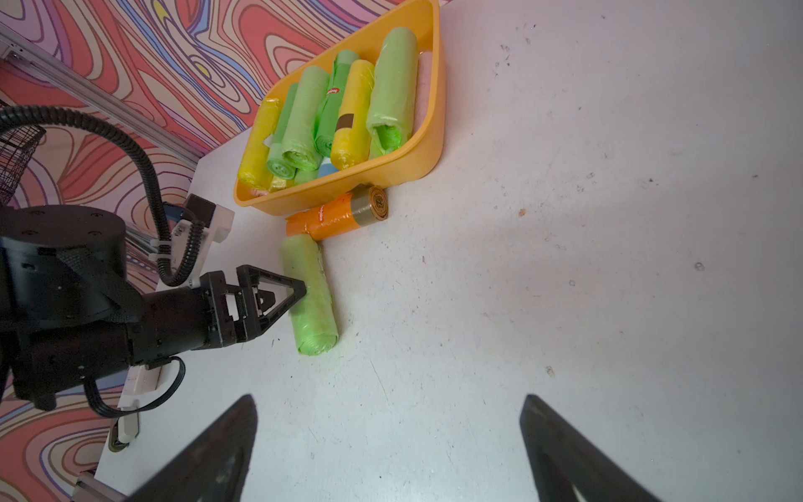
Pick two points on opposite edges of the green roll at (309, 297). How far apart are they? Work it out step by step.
Real span: about 14.7 cm
Edges: (298, 234), (319, 353)
Apparent span = sqrt((319 - 298)^2 + (353 - 234)^2) = 121 px
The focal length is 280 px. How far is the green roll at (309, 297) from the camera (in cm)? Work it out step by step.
Depth = focal length * real span / apparent span = 280 * 14.7 / 121 = 34.0 cm
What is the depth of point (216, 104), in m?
0.694
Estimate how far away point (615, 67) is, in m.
0.284
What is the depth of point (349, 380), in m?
0.321
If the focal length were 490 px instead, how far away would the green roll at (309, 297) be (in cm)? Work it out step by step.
Depth = focal length * real span / apparent span = 490 * 14.7 / 121 = 59.5 cm
